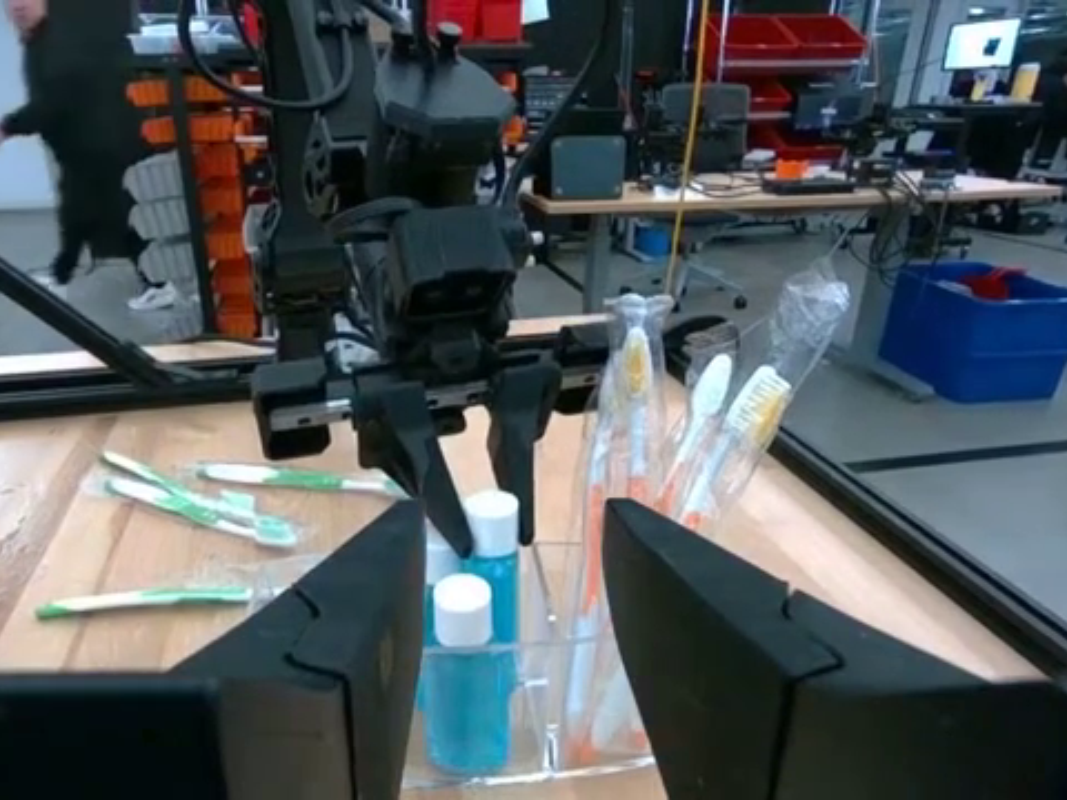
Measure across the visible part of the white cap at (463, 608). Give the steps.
Actual size ≈ 2.7 cm
Edges: (463, 574), (463, 645)
Size in pixels = 645 - 574 = 71 px
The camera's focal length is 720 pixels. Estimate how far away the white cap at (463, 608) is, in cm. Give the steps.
Distance from the camera = focal length · actual size / size in pixels = 720 · 2.7 / 71 = 27.4 cm
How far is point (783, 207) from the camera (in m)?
2.379
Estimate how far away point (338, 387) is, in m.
0.330
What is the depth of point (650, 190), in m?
2.442
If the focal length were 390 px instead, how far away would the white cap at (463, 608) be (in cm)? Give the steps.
Distance from the camera = focal length · actual size / size in pixels = 390 · 2.7 / 71 = 14.8 cm
